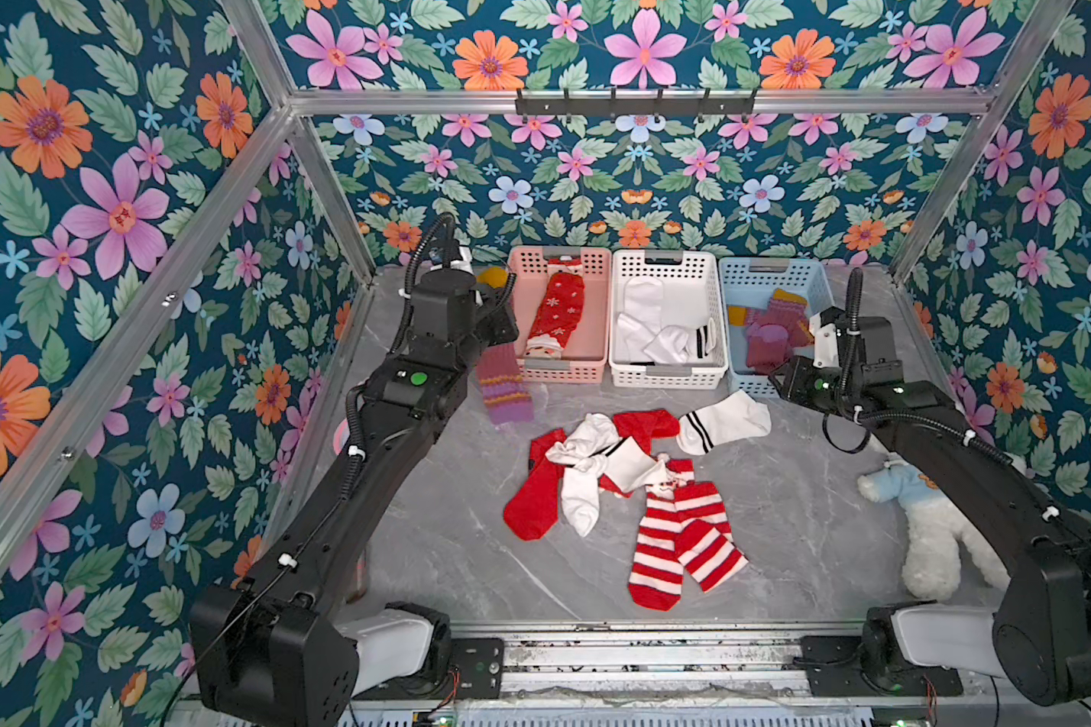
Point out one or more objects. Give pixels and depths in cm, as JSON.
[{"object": "white folded sock", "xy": [739, 416], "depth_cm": 99.1}, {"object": "white sock black stripes", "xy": [705, 335], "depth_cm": 107.7}, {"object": "white ribbed sock", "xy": [594, 451], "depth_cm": 92.1}, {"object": "black hook rail", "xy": [658, 105], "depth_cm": 93.2}, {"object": "white plastic basket", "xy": [665, 331], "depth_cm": 110.3}]
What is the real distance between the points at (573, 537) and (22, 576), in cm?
61.4
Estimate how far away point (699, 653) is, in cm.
76.6
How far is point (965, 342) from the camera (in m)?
1.060
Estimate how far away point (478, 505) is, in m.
0.905
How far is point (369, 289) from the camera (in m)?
1.228
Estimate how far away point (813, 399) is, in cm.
76.4
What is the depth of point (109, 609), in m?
0.642
